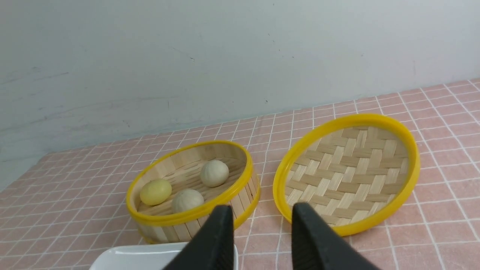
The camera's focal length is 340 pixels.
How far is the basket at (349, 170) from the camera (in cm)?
49.4
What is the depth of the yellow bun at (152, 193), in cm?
58.4
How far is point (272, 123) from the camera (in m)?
0.836
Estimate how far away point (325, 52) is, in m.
0.781
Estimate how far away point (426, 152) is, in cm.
57.2
